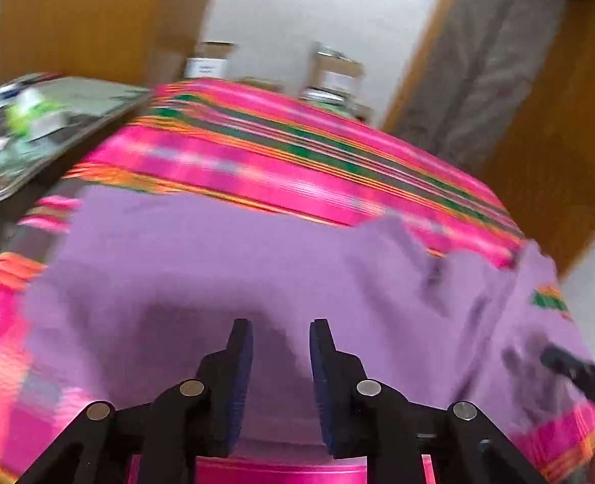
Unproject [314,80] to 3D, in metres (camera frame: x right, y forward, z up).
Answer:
(0.077, 1.225, 0.694)

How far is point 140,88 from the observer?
78.7 cm

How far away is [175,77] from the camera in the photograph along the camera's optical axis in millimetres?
1136

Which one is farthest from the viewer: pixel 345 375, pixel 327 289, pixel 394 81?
pixel 394 81

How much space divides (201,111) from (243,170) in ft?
0.545

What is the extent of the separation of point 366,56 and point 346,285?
136.4 cm

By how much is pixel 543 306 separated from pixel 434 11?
1357mm

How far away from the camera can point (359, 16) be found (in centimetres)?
112.5

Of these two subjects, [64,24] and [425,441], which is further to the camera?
[64,24]

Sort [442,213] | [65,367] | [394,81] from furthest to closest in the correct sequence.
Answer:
[394,81] → [442,213] → [65,367]

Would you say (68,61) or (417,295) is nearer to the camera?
(417,295)

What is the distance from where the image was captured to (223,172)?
34.0 centimetres

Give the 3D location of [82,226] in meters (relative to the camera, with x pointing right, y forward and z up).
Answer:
(-0.148, 0.180, 0.011)

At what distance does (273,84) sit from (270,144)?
2.924 feet

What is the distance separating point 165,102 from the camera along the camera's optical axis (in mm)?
425

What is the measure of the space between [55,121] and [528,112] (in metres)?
2.179

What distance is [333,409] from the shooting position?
73 millimetres

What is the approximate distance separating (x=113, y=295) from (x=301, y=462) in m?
0.148

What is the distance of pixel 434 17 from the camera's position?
1.069 m

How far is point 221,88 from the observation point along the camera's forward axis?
54.8cm

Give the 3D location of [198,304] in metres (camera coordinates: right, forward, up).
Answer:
(-0.060, 0.182, -0.038)

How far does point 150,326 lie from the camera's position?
0.161 meters

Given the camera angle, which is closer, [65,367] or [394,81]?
[65,367]
